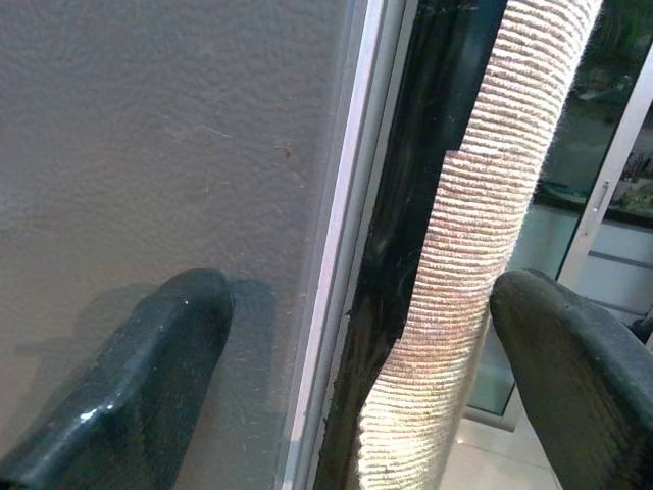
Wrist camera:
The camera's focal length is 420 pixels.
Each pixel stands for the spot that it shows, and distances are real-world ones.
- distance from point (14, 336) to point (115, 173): 6.9 cm.
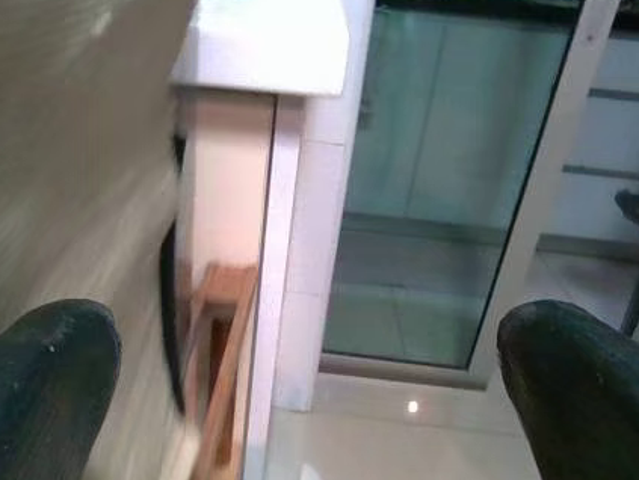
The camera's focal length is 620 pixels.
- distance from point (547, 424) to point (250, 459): 53.2 cm.
